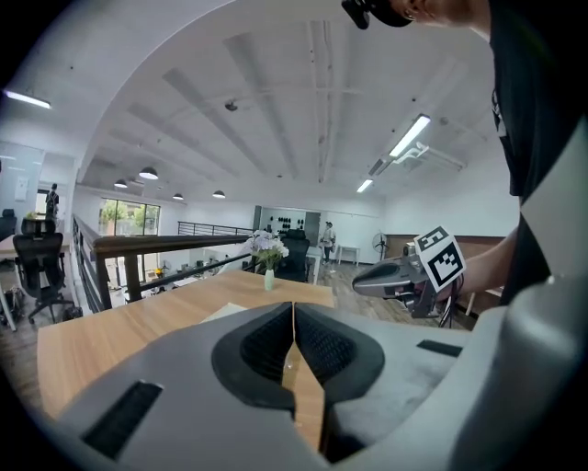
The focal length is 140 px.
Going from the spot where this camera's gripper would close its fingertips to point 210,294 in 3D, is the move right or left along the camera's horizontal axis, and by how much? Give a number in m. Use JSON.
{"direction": "left", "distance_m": 0.426}

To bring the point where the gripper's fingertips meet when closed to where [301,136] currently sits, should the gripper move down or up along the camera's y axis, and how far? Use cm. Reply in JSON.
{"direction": "up", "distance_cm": 264.7}

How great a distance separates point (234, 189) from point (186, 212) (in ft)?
8.497

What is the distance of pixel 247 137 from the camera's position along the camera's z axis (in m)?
3.363

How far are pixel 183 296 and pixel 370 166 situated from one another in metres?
5.135

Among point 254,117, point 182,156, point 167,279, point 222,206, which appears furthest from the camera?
point 222,206

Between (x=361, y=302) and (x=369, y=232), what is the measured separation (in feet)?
12.282

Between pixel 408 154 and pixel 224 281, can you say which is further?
pixel 408 154

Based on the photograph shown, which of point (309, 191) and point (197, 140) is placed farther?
point (309, 191)

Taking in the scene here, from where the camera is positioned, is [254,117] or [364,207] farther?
[364,207]

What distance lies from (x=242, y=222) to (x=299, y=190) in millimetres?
2690

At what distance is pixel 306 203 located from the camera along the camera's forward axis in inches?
218.50

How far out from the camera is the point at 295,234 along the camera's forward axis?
246.3cm

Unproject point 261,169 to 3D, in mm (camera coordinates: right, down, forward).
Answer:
(-1247, -2569, 5063)

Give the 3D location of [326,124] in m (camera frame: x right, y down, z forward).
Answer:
(0.696, -2.315, 2.408)

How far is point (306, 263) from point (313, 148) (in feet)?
10.782

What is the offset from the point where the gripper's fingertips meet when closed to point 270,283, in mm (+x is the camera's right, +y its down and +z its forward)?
(-143, 235, 683)

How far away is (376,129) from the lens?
2.297 meters

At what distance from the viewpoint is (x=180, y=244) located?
0.663m

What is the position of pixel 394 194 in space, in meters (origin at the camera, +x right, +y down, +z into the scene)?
(3.938, -1.586, 4.585)

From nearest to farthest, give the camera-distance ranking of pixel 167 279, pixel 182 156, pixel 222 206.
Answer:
pixel 167 279, pixel 182 156, pixel 222 206

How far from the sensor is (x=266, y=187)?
5.631m

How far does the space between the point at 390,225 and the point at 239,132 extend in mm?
5949

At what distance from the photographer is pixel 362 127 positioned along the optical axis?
2380mm

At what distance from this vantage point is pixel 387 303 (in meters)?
2.234

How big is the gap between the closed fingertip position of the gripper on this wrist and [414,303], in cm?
24.1

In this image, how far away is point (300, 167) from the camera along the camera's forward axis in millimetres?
4876
